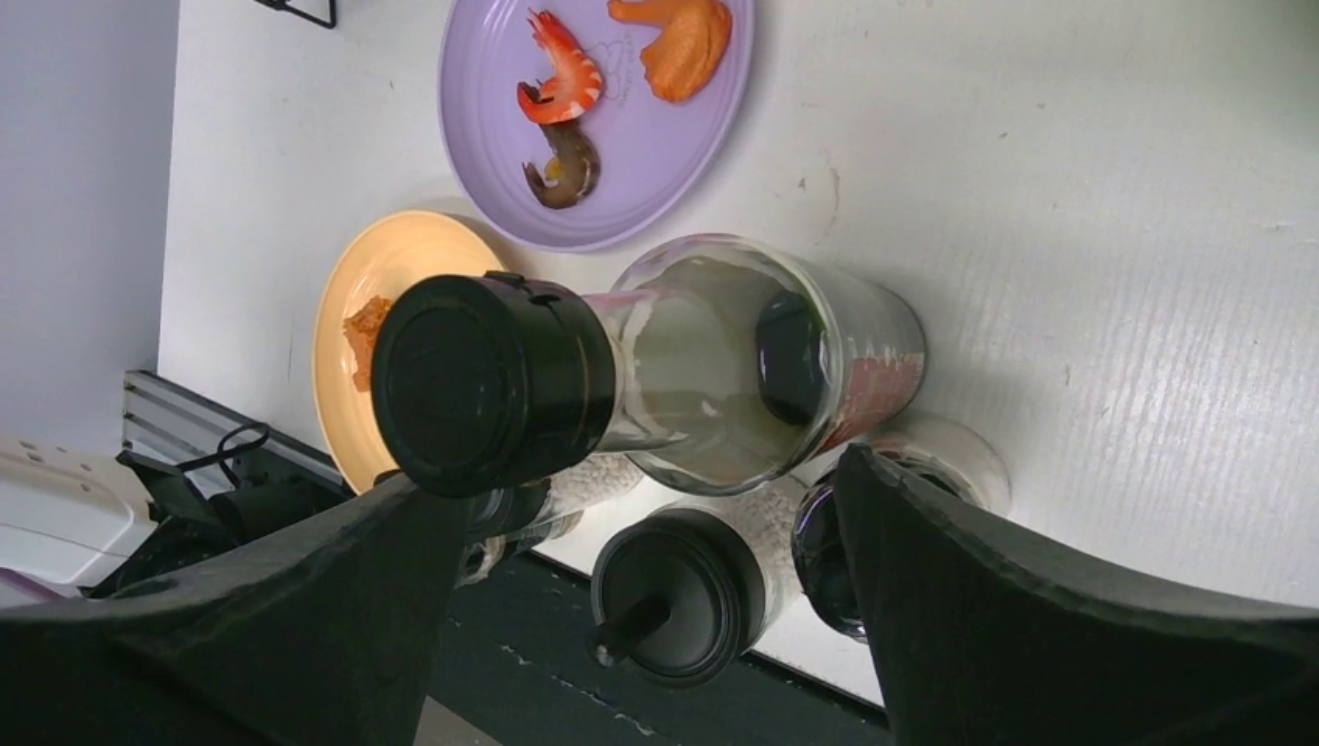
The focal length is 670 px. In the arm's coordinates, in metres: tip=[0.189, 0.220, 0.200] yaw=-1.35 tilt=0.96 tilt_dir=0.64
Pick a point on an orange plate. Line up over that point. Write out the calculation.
Orange plate: pixel (419, 244)
Where the gripper would land: (654, 458)
Gap right in the picture ~ -0.272 m
Gap up in the picture ~ 0.093 m
Picture right, in the arm's axes = (cos(yaw), sin(yaw)) = (cos(-1.35), sin(-1.35)) = (0.219, -0.976)
Picture up, in the arm's axes = (-sin(yaw), cos(yaw)) = (0.976, 0.219)
Move = gap right * picture right + gap up * picture up = -0.272 * (0.219, -0.976) + 0.093 * (0.976, 0.219) = (0.031, 0.286) m
New position = tip + move = (0.189, 0.220) + (0.031, 0.286) = (0.220, 0.506) m
Length of the move = sqrt(0.031**2 + 0.286**2) = 0.288 m
Already lined up (within 0.02 m)? 0.288 >= 0.02, so no
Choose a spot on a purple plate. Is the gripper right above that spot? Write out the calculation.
Purple plate: pixel (657, 139)
Where the gripper would land: (654, 458)
Gap right in the picture ~ -0.104 m
Gap up in the picture ~ 0.135 m
Picture right, in the arm's axes = (cos(yaw), sin(yaw)) = (cos(-1.35), sin(-1.35)) = (0.219, -0.976)
Picture up, in the arm's axes = (-sin(yaw), cos(yaw)) = (0.976, 0.219)
Move = gap right * picture right + gap up * picture up = -0.104 * (0.219, -0.976) + 0.135 * (0.976, 0.219) = (0.109, 0.131) m
New position = tip + move = (0.189, 0.220) + (0.109, 0.131) = (0.298, 0.351) m
Length of the move = sqrt(0.109**2 + 0.131**2) = 0.170 m
Lined up (within 0.02 m)? 0.170 >= 0.02, so no
